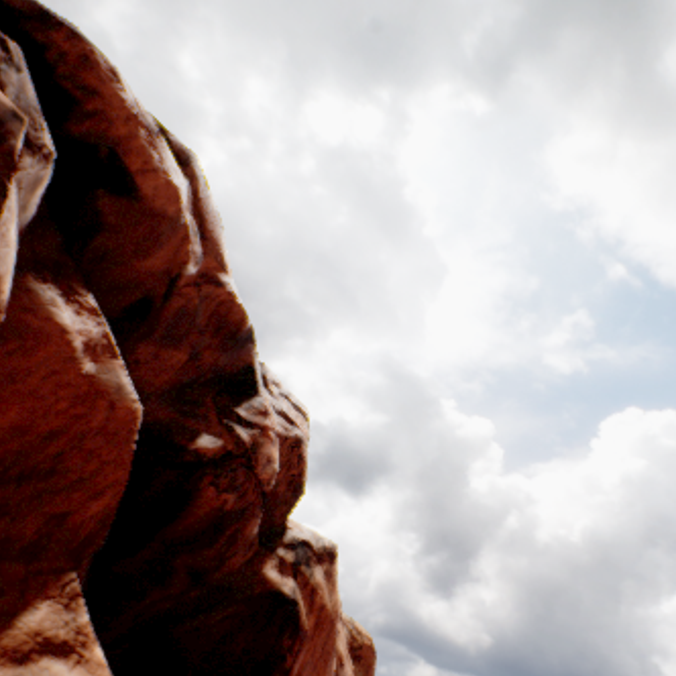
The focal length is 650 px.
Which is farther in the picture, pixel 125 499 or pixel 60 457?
pixel 125 499

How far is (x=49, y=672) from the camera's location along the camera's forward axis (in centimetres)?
535

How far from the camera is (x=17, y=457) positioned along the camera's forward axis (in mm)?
5747

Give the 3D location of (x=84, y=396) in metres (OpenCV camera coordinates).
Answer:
(-2.12, 0.57, 6.09)

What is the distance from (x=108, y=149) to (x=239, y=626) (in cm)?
662

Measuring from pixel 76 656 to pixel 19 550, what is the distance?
1036 mm

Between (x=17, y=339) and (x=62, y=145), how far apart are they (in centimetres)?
245

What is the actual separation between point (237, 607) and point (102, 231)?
5683 millimetres

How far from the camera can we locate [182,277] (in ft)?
28.7

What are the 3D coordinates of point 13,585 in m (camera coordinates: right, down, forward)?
(-2.63, 2.10, 5.69)

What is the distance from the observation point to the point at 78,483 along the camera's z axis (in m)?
6.40

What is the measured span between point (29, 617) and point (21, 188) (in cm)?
337

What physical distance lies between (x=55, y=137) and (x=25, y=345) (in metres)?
2.47

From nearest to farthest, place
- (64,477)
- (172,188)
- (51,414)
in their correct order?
(51,414) → (64,477) → (172,188)

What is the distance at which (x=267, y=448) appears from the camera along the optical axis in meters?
10.9

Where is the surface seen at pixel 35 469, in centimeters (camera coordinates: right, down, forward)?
(-250, 118, 596)

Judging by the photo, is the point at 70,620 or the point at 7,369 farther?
the point at 70,620

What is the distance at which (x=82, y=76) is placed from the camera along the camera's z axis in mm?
7136

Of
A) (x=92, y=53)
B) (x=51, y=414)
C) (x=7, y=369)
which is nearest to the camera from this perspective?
(x=7, y=369)

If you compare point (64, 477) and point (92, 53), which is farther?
point (92, 53)

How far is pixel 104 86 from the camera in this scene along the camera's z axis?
7380 mm

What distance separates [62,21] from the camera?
729 cm

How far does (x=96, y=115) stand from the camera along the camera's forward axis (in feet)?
23.6
